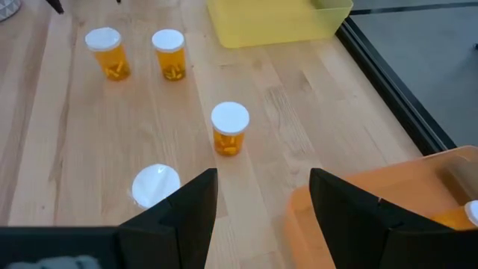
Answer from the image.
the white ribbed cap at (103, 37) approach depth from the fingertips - 26 centimetres
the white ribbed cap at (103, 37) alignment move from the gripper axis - 20 centimetres to the left and 7 centimetres up
